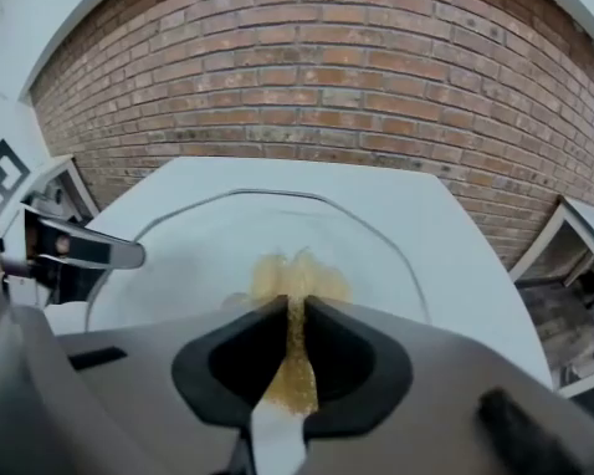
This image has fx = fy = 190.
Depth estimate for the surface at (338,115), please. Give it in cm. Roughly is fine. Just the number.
46
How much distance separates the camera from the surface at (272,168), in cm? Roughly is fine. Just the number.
45
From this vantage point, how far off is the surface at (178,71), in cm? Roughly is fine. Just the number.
41
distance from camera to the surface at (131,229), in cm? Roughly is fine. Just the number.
29
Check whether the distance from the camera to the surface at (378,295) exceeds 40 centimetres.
No
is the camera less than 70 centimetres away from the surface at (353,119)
Yes
